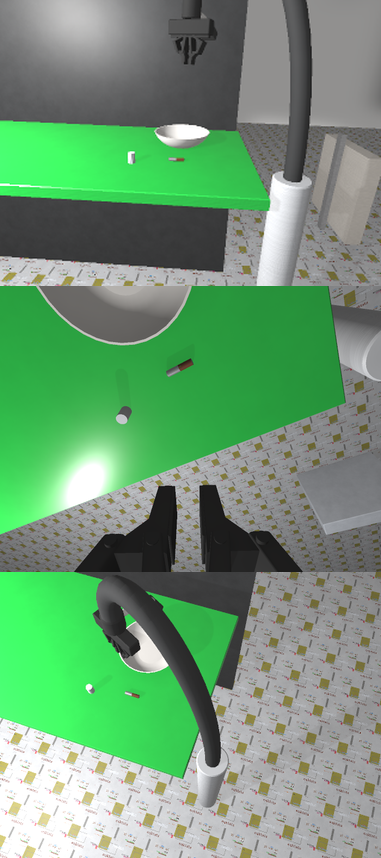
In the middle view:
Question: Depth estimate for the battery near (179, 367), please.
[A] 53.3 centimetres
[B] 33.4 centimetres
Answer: B

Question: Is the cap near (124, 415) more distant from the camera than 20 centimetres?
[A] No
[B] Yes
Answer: B

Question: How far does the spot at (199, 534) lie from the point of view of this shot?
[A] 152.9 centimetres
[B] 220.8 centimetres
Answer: B

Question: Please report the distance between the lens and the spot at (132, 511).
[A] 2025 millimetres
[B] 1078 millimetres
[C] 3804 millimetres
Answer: A

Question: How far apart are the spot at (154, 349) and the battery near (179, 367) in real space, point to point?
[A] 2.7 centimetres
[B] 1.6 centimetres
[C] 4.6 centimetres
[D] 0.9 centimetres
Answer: C

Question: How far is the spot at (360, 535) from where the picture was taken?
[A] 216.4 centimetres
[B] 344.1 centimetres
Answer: A

